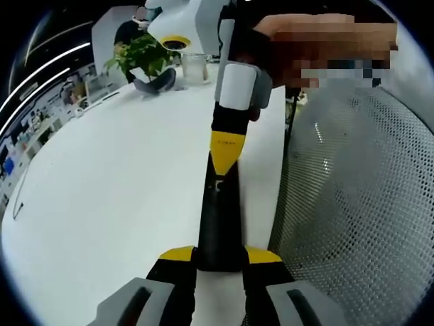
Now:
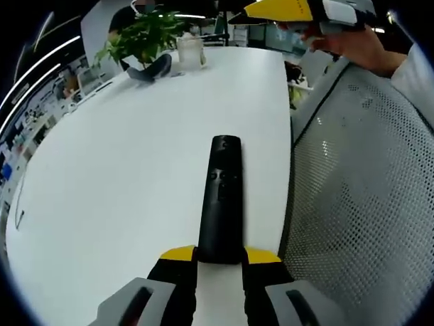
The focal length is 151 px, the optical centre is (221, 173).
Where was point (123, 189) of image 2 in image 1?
[124, 189]
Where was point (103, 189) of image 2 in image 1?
[105, 189]
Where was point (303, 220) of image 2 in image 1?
[295, 223]
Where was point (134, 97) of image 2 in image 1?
[139, 108]
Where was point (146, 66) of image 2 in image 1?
[152, 79]
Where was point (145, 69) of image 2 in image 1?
[150, 82]
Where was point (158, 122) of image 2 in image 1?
[161, 132]
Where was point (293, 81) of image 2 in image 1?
[292, 98]
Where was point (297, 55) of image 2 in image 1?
hidden
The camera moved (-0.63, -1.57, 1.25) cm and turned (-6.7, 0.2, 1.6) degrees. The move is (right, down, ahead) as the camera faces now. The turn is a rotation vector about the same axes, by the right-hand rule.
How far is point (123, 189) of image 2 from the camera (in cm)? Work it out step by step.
Same point in image 1: (124, 189)
Lens distortion: too large to triangulate
Depth ≈ 17.0 cm
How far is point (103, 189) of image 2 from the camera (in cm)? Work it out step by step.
Same point in image 1: (105, 189)
Lens distortion: too large to triangulate
Depth ≈ 16.9 cm
